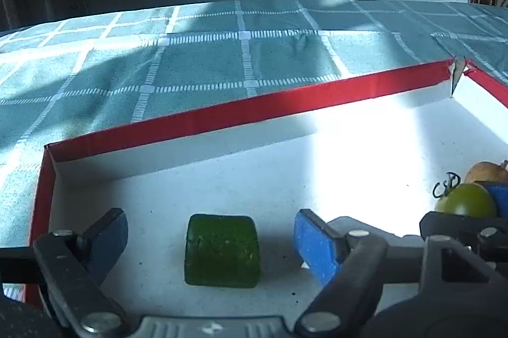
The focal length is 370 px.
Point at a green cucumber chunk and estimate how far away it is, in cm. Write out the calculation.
Location: (222, 251)
Edges: (185, 249), (259, 253)
Size in the image = √((259 − 185)² + (253 − 249)²) = 74 px
Actual size ≈ 3.0 cm
Distance from the camera = focal length × actual size ÷ size in the image = 370 × 3.0 ÷ 74 = 15.0 cm
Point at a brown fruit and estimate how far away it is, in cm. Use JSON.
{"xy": [486, 172], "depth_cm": 17.1}
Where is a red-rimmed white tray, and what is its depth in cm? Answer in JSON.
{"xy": [222, 113], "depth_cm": 23.1}
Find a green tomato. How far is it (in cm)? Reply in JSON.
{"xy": [466, 201], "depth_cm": 14.8}
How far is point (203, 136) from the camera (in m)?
0.231
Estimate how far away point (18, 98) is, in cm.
33.8
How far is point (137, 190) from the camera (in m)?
0.218
